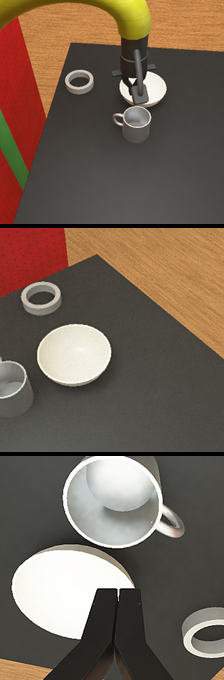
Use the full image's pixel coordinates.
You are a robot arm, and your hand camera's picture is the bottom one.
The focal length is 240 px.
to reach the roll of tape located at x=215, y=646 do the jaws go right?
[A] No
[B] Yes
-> B
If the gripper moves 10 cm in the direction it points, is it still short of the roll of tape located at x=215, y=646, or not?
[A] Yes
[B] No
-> A
